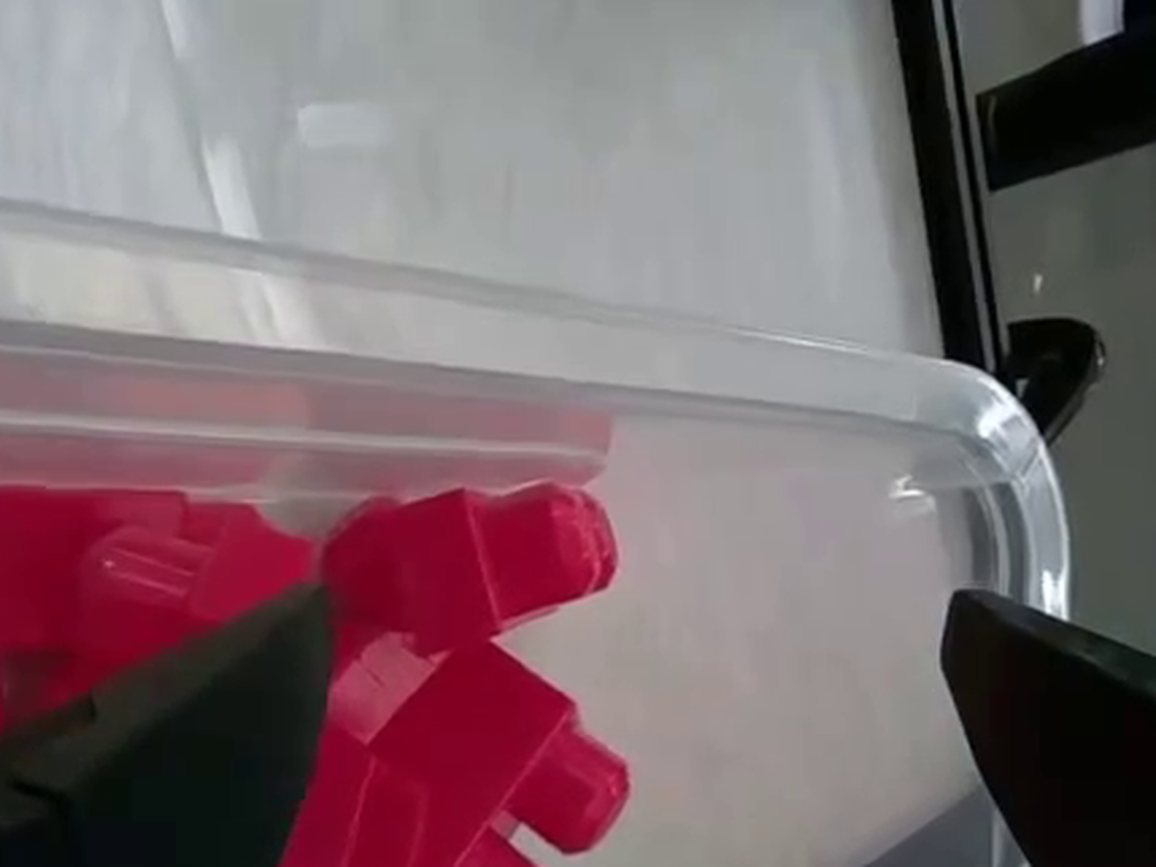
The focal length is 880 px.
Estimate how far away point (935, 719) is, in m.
0.366
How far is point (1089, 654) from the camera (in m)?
0.085
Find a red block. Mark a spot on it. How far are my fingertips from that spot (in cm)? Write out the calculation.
Where the fingertips would meet: at (650, 637), depth: about 10.9 cm
Red block: at (460, 563), depth: about 19.4 cm
Ahead = object depth - fingertip depth = 19.4 - 10.9 = 8.5 cm
Right of the fingertips: about -3.4 cm
Down from the fingertips: about -0.2 cm
Distance = sqrt(ahead^2 + right^2 + down^2) = sqrt(8.5^2 + (-3.4)^2 + (-0.2)^2) = 9.2 cm
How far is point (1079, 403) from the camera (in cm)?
36.5
